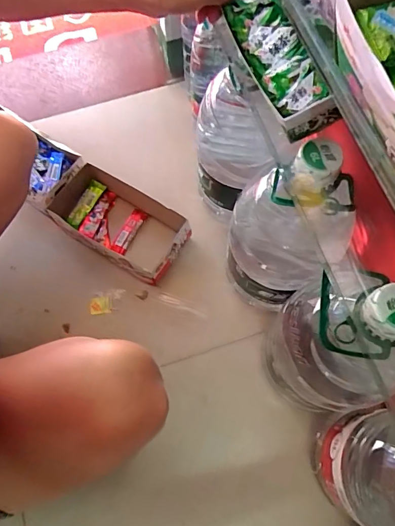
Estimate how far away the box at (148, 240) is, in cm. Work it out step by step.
Opposite edges: (60, 185), (176, 258)
Real size ≈ 25.9 cm
Size in pixels = sqrt((176 - 60)^2 + (258 - 185)^2) = 137 px
Focal length ≈ 410 px
Distance from the camera = focal length * real size / size in pixels = 410 * 25.9 / 137 = 77.5 cm
